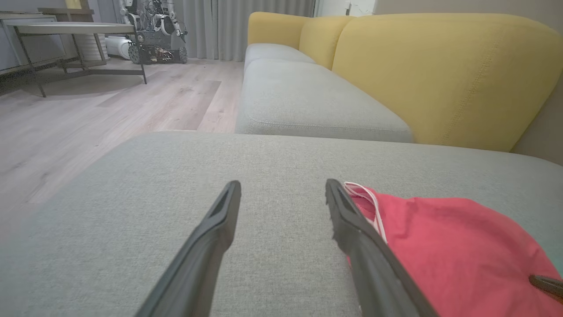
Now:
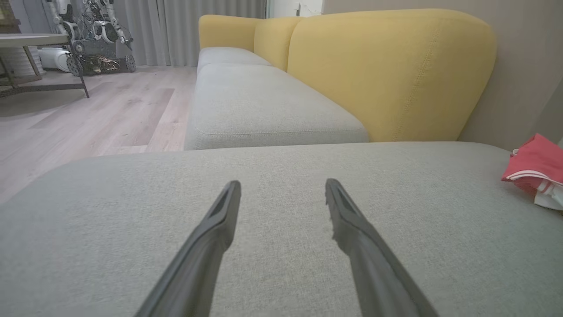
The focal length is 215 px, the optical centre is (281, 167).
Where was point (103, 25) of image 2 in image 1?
[162, 18]
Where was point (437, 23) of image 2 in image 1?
[500, 29]
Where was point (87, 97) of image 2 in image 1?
[145, 83]
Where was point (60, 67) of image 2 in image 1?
[122, 55]
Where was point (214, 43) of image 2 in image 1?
[261, 40]
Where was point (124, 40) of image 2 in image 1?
[179, 33]
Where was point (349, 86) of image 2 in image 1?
[397, 88]
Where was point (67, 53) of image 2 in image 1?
[129, 42]
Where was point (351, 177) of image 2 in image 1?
[398, 170]
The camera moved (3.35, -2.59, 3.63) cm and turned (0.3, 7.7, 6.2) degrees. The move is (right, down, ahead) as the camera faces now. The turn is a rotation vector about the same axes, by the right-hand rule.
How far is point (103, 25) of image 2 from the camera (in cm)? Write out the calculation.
Match in image 1: (162, 18)
Lens distortion: too large to triangulate
Depth ≈ 237.7 cm
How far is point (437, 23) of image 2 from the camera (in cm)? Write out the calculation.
Match in image 1: (500, 29)
Lens distortion: too large to triangulate
Depth ≈ 54.0 cm
